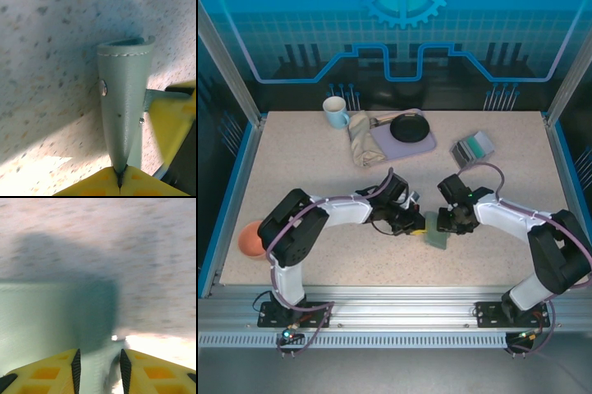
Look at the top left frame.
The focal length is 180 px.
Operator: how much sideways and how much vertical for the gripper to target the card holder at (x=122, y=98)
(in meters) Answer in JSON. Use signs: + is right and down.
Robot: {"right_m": 0.001, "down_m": -0.044}
